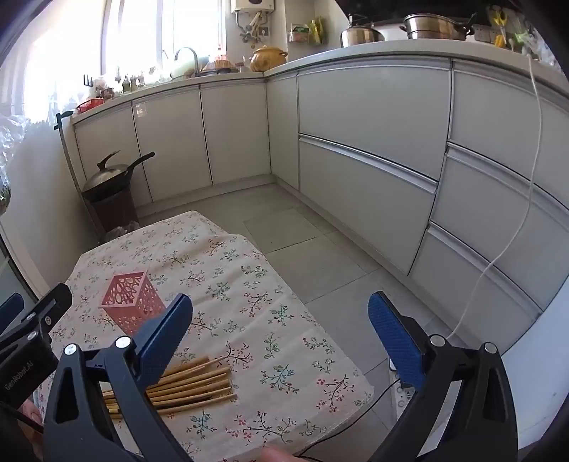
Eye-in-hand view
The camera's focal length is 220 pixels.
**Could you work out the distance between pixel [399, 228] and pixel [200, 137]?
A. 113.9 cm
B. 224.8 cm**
A

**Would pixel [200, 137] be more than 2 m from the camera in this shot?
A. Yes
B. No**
B

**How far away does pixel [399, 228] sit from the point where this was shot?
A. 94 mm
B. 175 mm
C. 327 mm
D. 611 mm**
D

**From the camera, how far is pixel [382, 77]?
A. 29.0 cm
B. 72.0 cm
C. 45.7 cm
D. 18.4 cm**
C

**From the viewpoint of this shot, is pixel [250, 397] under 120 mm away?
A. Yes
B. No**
B

